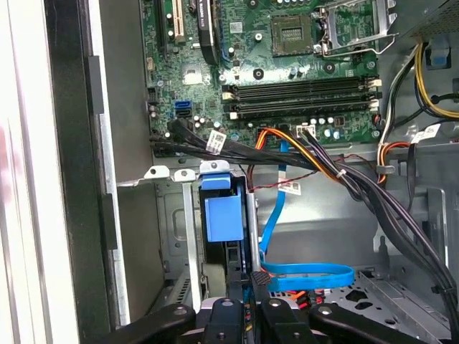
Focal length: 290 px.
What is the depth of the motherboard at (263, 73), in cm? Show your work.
Physical size ≈ 24.4 cm
Endpoints: (146, 73), (377, 73)
Size in the image = 377 − 146 = 231 px
Depth = focal length × physical size / size in the image = 290 × 24.4 / 231 = 30.6 cm
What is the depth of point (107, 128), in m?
0.16
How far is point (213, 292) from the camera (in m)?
0.17
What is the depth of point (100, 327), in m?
0.15
